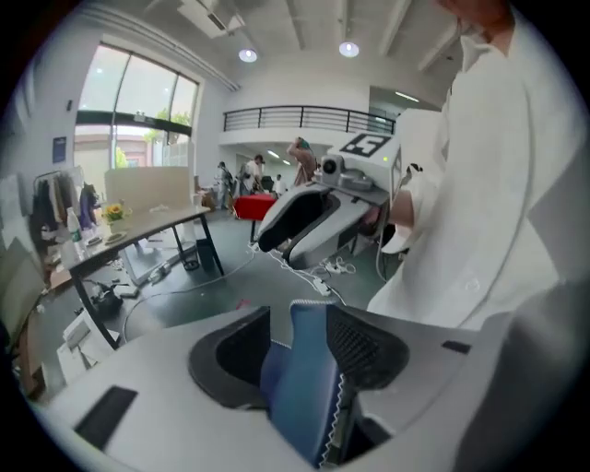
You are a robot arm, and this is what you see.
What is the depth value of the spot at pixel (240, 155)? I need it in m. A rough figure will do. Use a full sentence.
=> Looking through the camera, the spot at pixel (240, 155) is about 5.50 m away.
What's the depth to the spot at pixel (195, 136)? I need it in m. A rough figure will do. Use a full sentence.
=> In camera coordinates, the spot at pixel (195, 136) has a depth of 3.25 m.
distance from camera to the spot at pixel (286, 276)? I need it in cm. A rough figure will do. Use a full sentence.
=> The spot at pixel (286, 276) is at a depth of 155 cm.
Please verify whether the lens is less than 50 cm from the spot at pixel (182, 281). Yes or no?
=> no
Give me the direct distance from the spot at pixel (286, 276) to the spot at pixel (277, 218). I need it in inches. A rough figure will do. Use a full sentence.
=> The distance of the spot at pixel (286, 276) from the spot at pixel (277, 218) is about 59 in.
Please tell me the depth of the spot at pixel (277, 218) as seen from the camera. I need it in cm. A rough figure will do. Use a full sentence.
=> The distance from the camera to the spot at pixel (277, 218) is 14 cm.
